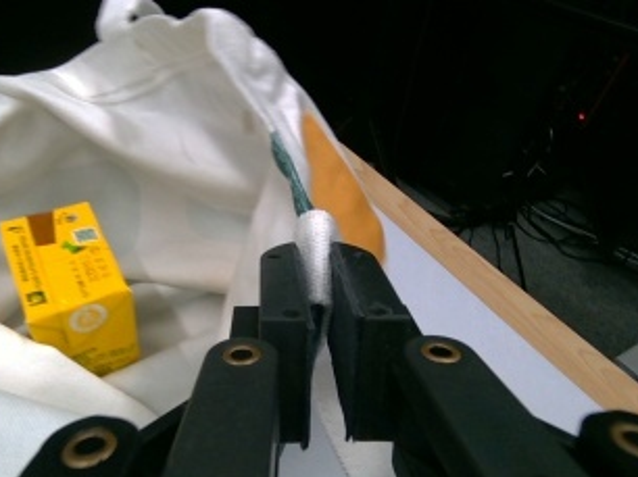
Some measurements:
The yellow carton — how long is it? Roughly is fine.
Around 8 centimeters long.

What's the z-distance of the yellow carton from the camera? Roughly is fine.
Estimated at 18 centimeters.

